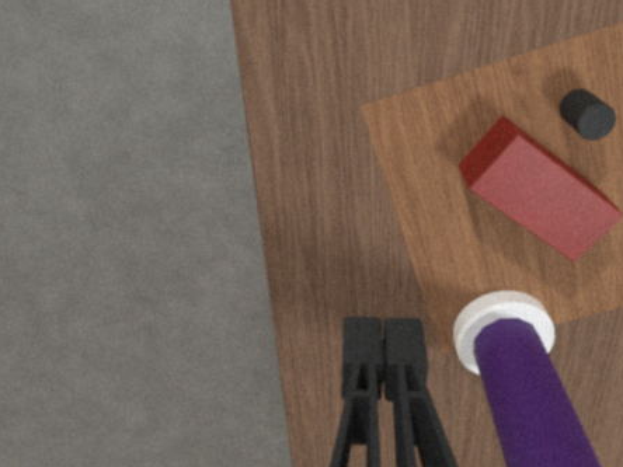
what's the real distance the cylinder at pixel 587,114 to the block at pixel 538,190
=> About 62 mm, straight-line.
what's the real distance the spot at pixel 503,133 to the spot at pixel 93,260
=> About 1041 mm, straight-line.
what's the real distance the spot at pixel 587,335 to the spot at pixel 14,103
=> About 1026 mm, straight-line.
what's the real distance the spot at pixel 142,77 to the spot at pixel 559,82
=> About 814 mm, straight-line.
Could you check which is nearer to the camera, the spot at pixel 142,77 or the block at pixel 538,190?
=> Looks like the block at pixel 538,190.
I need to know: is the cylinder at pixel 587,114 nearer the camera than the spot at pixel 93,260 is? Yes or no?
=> Yes.
